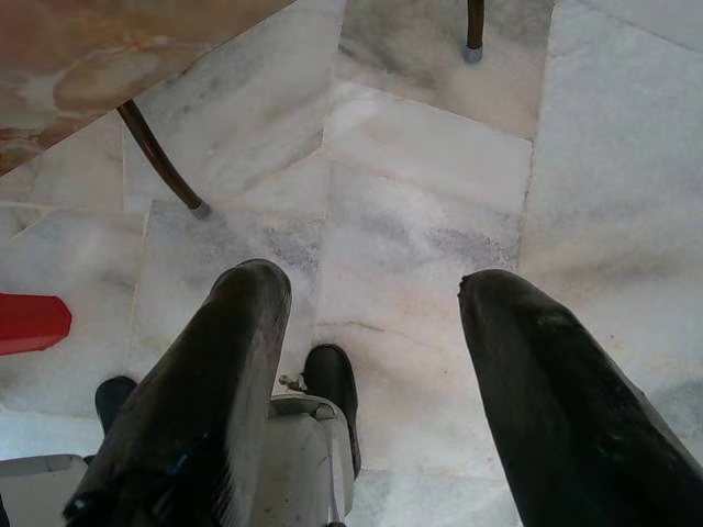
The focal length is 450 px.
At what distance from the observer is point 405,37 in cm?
66.5

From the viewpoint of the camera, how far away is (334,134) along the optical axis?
0.66m

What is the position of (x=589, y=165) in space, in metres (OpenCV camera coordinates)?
(0.357, -0.142, 0.657)

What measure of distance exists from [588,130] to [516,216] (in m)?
0.17

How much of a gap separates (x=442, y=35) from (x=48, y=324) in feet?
2.33

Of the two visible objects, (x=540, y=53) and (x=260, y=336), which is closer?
(x=260, y=336)

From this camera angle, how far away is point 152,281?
662 millimetres

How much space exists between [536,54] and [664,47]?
0.19m

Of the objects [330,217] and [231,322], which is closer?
[231,322]

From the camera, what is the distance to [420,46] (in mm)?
664

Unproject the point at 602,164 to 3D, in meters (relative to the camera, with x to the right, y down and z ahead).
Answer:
(0.377, -0.144, 0.657)

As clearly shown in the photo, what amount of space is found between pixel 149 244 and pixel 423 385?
0.46 m

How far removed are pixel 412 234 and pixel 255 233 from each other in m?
0.23

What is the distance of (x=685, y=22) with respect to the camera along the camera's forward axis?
661 mm

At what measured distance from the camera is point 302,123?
666 mm

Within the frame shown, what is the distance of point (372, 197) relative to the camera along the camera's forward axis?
25.94 inches

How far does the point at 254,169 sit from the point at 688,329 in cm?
68.3

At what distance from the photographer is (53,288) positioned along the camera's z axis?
66.7 cm

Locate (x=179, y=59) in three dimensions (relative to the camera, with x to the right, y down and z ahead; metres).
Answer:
(-0.155, -0.183, 0.401)

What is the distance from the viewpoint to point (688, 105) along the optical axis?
2.158 feet
